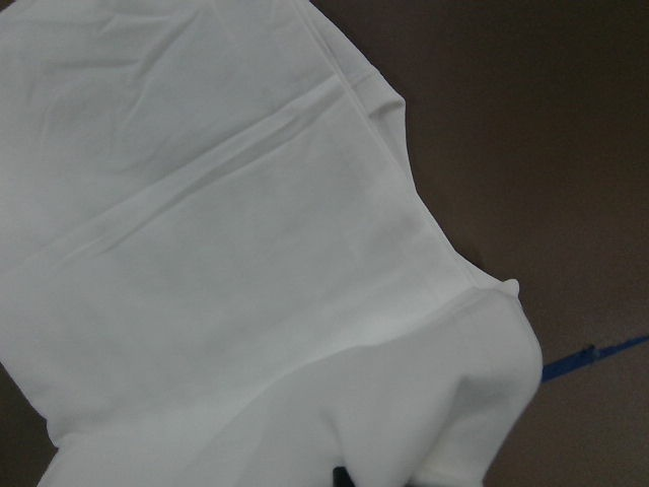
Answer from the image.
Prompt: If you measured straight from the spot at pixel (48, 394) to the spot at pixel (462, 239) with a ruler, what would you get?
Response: Around 32.2 cm, point to point.

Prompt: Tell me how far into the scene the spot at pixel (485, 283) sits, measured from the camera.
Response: About 29.4 cm from the camera.

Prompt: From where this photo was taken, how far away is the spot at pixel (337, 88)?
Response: Its depth is about 28.4 cm.

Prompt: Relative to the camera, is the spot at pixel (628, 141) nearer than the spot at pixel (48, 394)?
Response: Yes

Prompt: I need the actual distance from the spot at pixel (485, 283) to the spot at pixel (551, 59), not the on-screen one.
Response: Best guess: 13.7 cm.

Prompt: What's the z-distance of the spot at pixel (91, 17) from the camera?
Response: It's 30.0 cm away.

